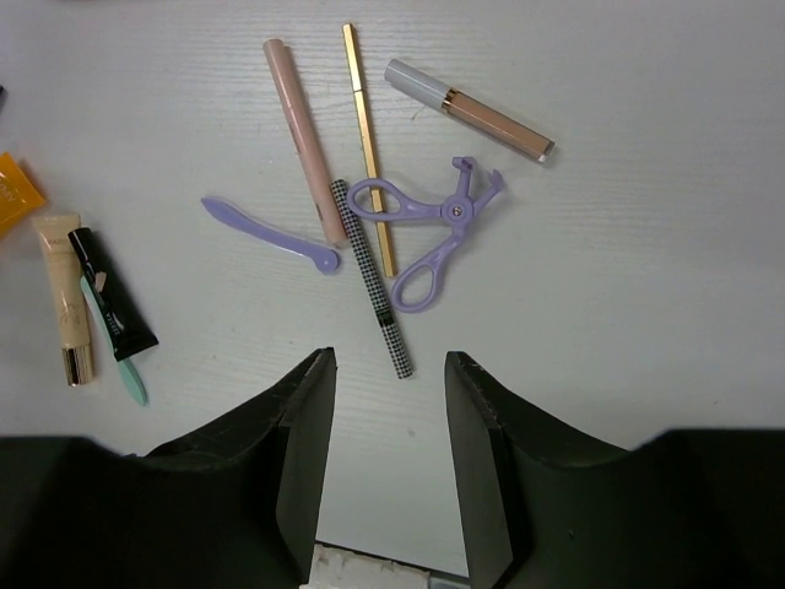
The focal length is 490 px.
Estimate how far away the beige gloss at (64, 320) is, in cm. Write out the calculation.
Real span: about 12.4 cm
Opposite edges: (56, 216), (70, 384)
Apparent span = sqrt((70 - 56)^2 + (384 - 216)^2) = 169 px
Distance = focal length * real span / apparent span = 490 * 12.4 / 169 = 36.0 cm
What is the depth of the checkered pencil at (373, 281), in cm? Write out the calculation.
Real span: about 12.8 cm
Opposite edges: (337, 180), (407, 376)
Apparent span = sqrt((407 - 337)^2 + (376 - 180)^2) = 208 px
Distance = focal length * real span / apparent span = 490 * 12.8 / 208 = 30.2 cm
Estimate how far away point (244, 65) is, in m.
0.307
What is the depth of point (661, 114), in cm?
25.4
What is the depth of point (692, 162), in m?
0.253
